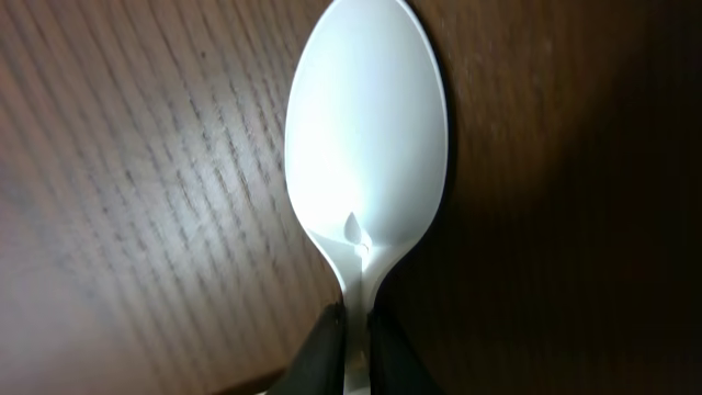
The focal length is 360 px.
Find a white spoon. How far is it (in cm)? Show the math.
Position in the image: (366, 124)
Opposite edges: (289, 189), (442, 189)
Span in pixels = 442 - 289 = 153 px
True span ≈ 3.7 cm
Distance from the camera = focal length · true span / span in pixels = 360 · 3.7 / 153 = 8.7 cm
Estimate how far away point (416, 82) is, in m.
0.077
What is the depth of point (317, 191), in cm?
8.6
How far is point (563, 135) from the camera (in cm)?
7.9
